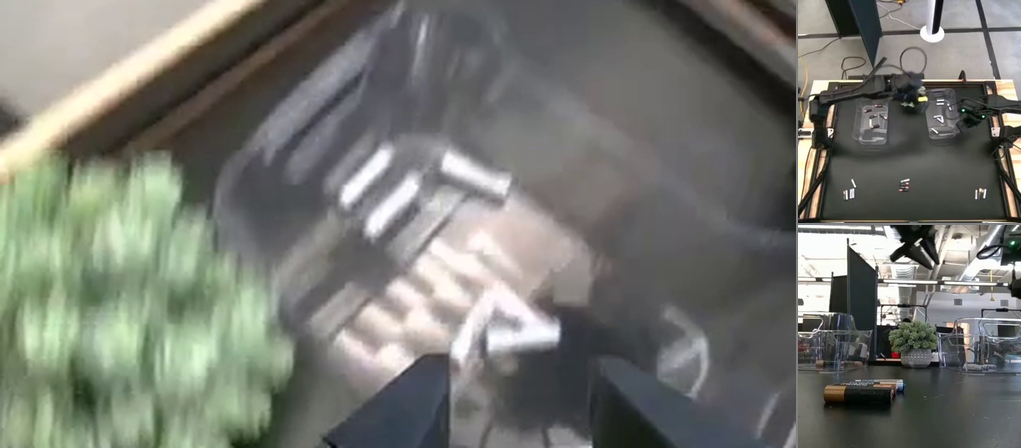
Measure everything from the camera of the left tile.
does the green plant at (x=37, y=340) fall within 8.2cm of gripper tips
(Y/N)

N.

